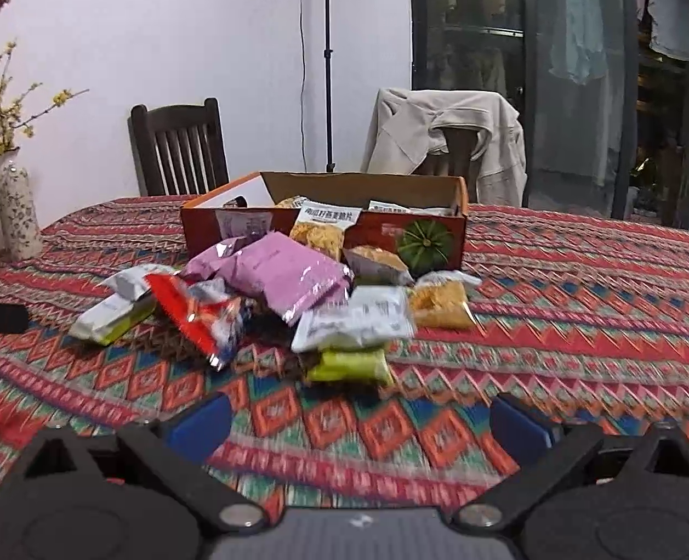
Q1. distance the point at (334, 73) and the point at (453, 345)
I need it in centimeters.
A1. 178.5

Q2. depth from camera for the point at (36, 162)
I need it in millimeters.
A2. 654

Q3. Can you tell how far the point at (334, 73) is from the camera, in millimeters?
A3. 1759

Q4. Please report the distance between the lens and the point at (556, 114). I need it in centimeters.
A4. 189.9

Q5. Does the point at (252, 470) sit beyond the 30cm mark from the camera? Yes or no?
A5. No.

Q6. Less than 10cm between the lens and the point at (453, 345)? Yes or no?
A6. No.

